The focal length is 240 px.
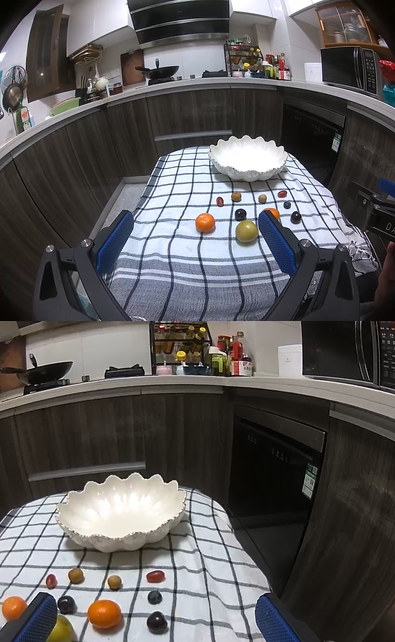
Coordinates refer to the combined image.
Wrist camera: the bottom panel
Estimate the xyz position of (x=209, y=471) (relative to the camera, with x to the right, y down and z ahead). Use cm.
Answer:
(6.0, -5.0, 118.4)

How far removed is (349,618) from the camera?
0.389 metres

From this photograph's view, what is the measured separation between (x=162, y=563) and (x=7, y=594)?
11.62 inches

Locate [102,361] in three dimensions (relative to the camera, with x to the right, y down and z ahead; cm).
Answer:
(-56.2, -80.1, 134.2)

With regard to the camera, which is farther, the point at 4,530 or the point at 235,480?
the point at 235,480

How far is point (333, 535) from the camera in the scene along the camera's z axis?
0.484 metres

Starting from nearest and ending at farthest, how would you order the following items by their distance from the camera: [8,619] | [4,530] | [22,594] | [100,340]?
1. [8,619]
2. [22,594]
3. [4,530]
4. [100,340]

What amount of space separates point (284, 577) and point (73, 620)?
0.642m

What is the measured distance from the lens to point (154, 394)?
987 millimetres

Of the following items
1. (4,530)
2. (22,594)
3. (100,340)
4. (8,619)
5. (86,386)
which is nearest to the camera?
(8,619)

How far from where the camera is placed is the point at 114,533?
1.582 ft

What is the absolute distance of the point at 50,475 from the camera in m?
0.997

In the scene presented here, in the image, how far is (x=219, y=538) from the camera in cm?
48.1

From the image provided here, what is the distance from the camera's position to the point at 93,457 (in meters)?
1.027

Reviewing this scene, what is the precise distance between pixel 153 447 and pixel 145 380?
310mm

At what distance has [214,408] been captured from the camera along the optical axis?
1.071 meters

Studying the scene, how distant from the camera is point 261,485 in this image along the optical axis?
2.824ft

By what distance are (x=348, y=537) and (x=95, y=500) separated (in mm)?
598

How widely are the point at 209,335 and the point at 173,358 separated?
0.267 meters

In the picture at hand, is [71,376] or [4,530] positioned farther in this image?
[71,376]

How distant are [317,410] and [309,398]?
45mm

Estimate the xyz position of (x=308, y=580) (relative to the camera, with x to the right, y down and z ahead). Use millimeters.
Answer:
(312, 249, 571)

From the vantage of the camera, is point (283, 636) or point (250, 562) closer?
point (283, 636)
